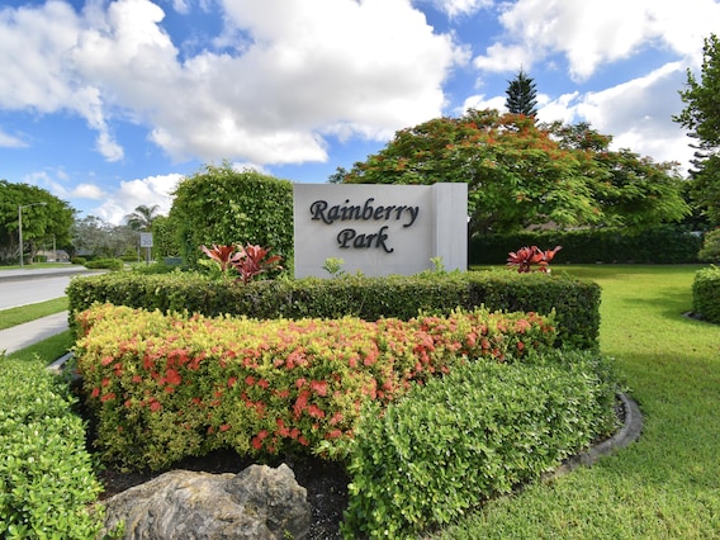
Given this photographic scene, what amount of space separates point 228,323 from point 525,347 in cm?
285

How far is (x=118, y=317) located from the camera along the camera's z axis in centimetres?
385

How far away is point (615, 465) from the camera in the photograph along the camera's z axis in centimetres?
288

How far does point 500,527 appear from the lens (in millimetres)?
2295

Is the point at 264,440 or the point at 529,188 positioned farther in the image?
the point at 529,188

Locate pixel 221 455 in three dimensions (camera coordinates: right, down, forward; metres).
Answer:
(-1.09, 1.45, 3.08)

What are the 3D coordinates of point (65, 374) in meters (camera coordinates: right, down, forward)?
(-2.64, 0.93, 3.50)

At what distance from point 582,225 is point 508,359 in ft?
45.8

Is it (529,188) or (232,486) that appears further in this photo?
(529,188)

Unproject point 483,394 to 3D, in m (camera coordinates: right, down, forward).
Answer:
(0.88, 0.89, 2.83)

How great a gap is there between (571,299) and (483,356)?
4.64 feet

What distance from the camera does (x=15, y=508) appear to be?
195cm

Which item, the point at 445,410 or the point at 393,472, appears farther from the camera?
the point at 445,410

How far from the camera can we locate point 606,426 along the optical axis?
3.32m

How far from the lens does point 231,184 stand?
7.48 metres

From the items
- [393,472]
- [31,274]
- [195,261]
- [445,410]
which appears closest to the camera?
[393,472]

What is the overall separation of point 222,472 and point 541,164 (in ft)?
42.1

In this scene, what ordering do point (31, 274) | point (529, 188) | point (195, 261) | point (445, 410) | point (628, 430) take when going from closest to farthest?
1. point (445, 410)
2. point (628, 430)
3. point (195, 261)
4. point (529, 188)
5. point (31, 274)

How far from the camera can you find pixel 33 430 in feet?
7.87

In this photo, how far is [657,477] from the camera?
2.74 meters

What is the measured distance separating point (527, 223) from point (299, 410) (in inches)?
727

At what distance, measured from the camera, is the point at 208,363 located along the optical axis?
2.80 metres

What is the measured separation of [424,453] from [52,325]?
31.1ft
